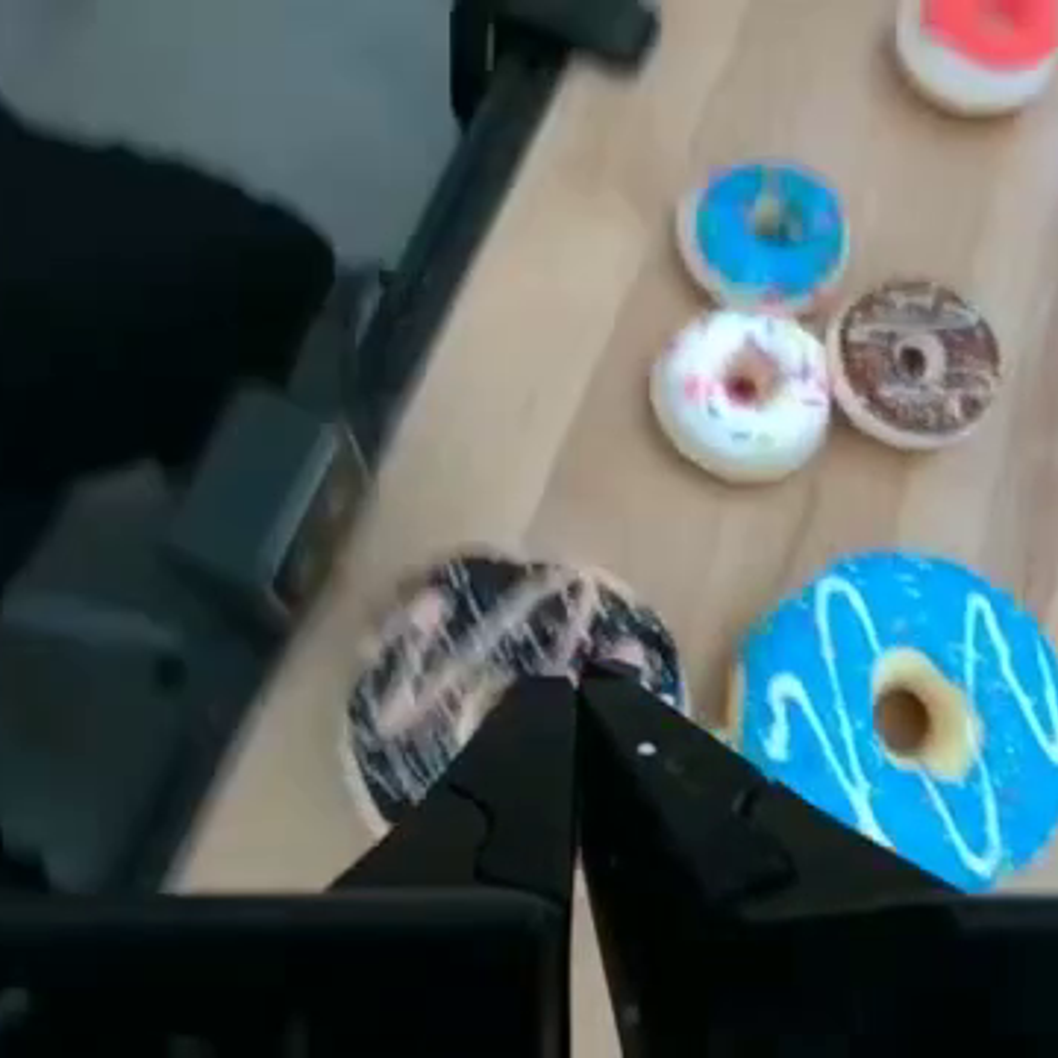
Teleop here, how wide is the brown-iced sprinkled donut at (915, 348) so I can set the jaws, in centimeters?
4.5
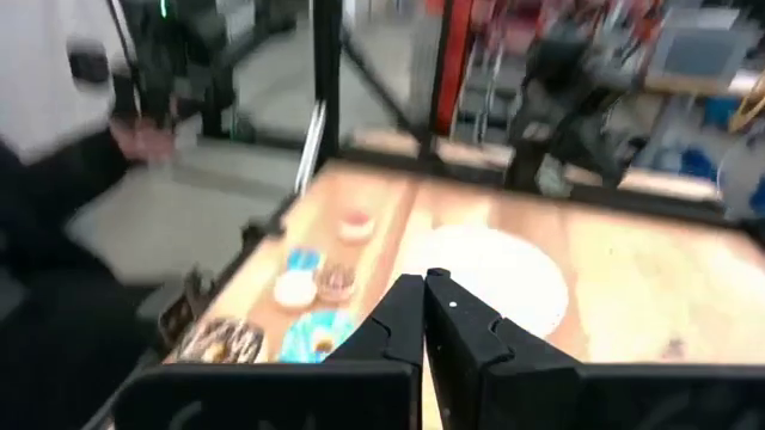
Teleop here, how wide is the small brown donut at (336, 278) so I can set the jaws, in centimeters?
4.4
